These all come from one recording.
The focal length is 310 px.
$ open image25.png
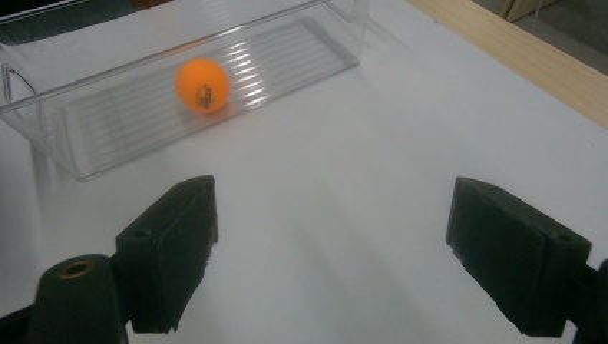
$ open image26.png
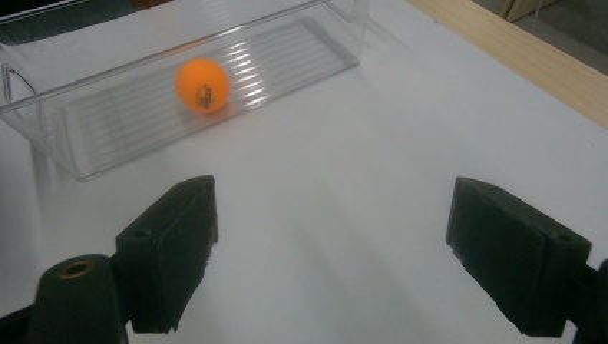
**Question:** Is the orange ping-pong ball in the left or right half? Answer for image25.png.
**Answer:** Left

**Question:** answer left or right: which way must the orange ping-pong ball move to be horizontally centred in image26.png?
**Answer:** Right

